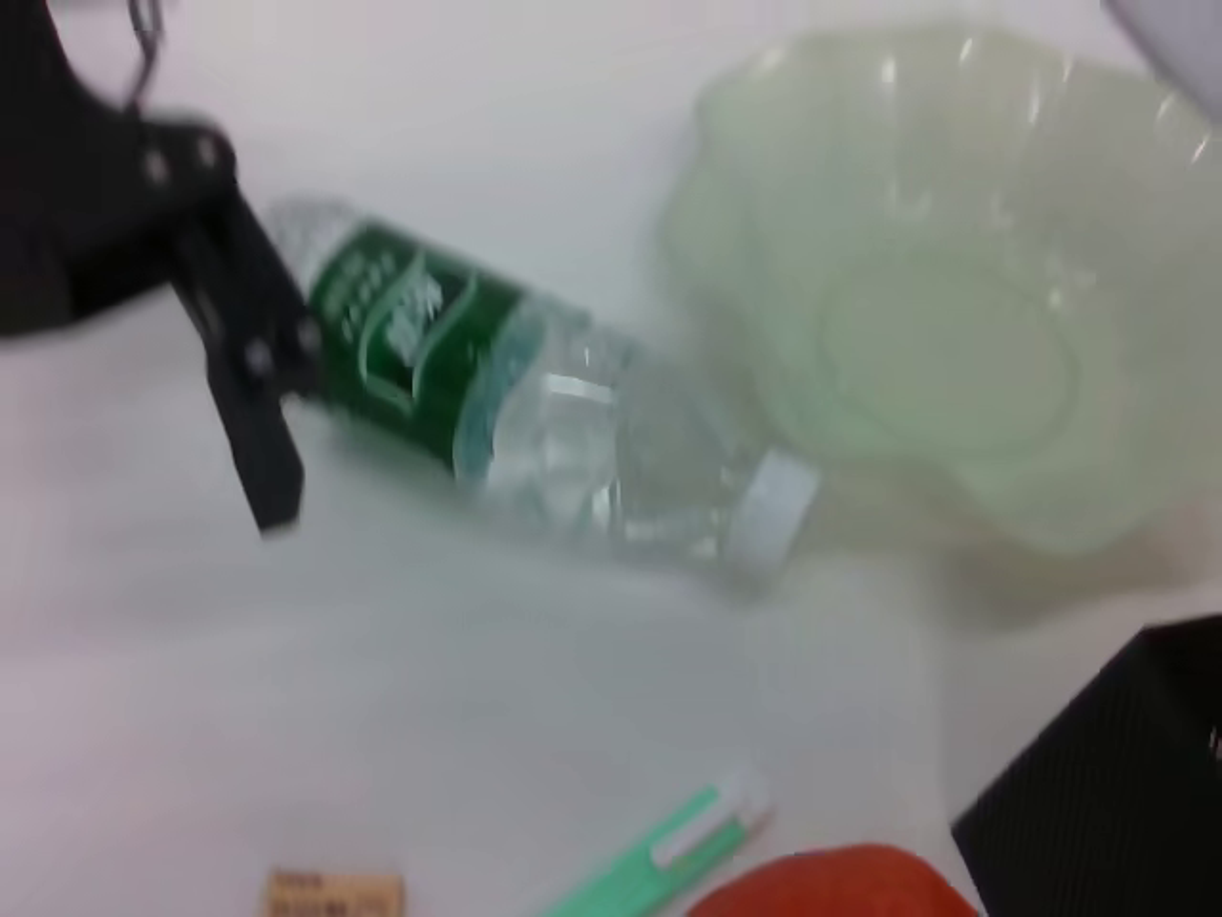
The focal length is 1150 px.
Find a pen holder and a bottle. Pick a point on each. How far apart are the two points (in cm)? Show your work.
Pen holder: pixel (1100, 822), depth ≈ 24.5 cm
Bottle: pixel (548, 411), depth ≈ 32.1 cm
Offset across the image ≈ 15.1 cm
Depth offset = 32.1 - 24.5 = 7.6 cm
Total distance = sqrt(offset across the image^2 + depth offset^2) = sqrt(15.1^2 + 7.6^2) = 16.9 cm
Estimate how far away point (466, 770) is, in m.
0.31
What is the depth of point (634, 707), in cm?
32.3
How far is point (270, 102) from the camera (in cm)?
45.3
